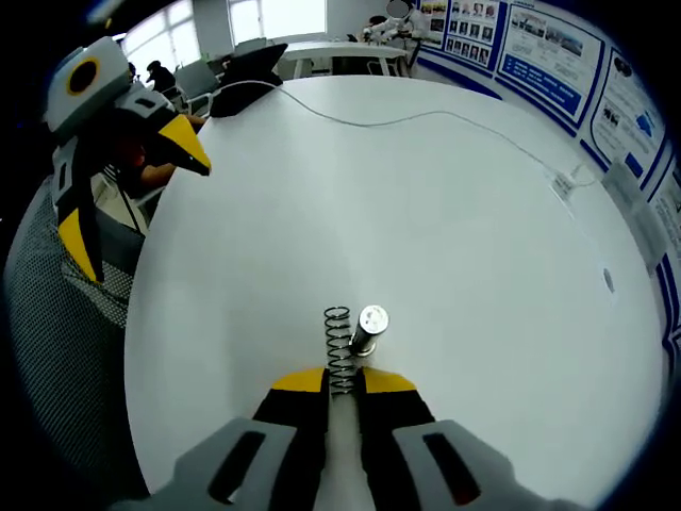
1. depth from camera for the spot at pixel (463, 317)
Estimated at 13.8 cm.
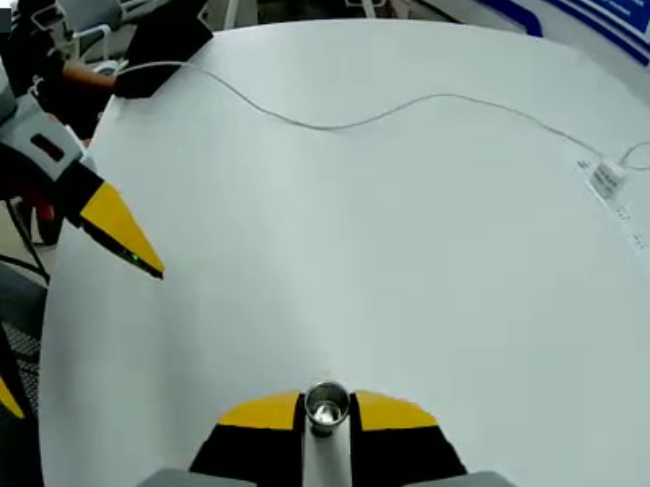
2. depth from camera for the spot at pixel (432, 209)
Estimated at 28.3 cm.
